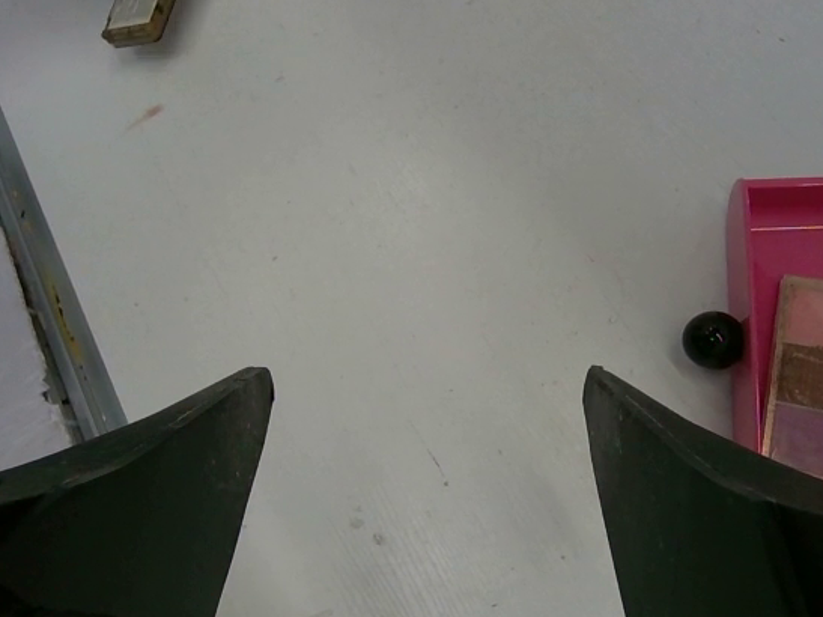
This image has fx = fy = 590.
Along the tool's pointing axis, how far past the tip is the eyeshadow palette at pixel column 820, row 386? 7.8 centimeters
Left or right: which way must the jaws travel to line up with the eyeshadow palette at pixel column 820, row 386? right
